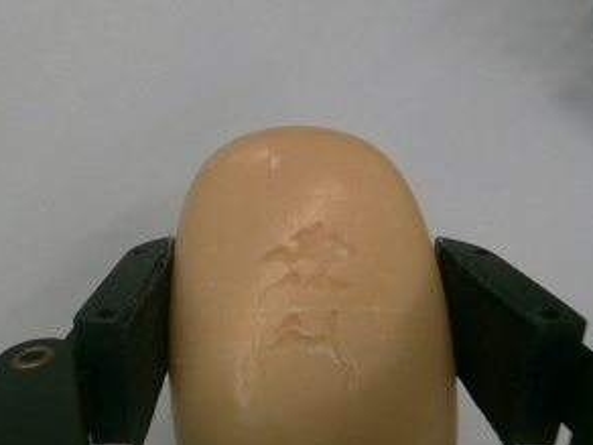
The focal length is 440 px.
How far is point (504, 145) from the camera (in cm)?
20.6
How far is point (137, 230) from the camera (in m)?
0.183
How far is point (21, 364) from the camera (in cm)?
6.5
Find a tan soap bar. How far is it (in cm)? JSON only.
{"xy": [309, 360], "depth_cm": 7.4}
